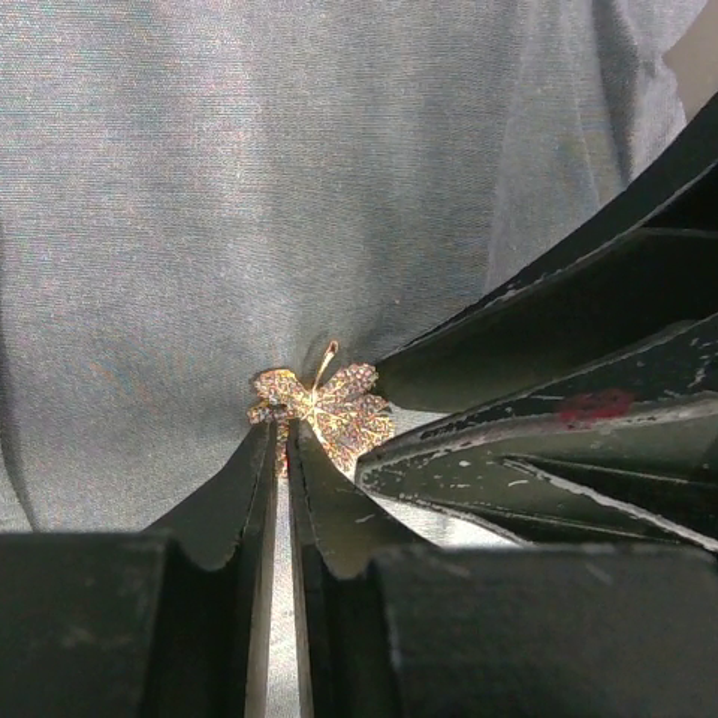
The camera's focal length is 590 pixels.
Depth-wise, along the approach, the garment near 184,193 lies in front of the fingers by 0.03 m.
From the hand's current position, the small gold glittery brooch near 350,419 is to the right.
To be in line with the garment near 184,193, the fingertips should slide 0.02 m left.
